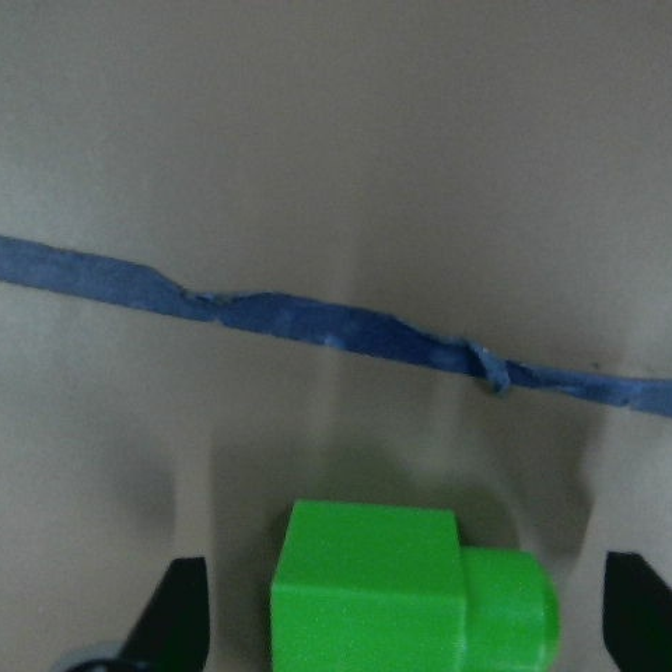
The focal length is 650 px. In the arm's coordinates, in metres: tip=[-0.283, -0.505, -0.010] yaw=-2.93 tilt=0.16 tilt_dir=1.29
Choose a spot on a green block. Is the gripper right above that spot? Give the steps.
Green block: at (377, 588)
Where the gripper would land: (402, 570)
Offset right in the picture ≈ -0.004 m
Offset up in the picture ≈ 0.018 m, after correcting for the viewing angle (in raw pixels, the point is below the landing spot)
Picture right, in the arm's axes = (cos(yaw), sin(yaw)) = (cos(-2.93), sin(-2.93)) = (-0.978, -0.210)
Picture up, in the arm's axes = (-sin(yaw), cos(yaw)) = (0.210, -0.978)
Move = offset right × picture right + offset up × picture up = -0.004 × (-0.978, -0.210) + 0.018 × (0.210, -0.978) = (0.008, -0.017) m
New position = tip + move = (-0.283, -0.505) + (0.008, -0.017) = (-0.275, -0.522) m
Distance to move = √(0.008² + (-0.017)²) = 0.019 m
Lined up (within 0.02 m)? 0.019 < 0.02, so yes
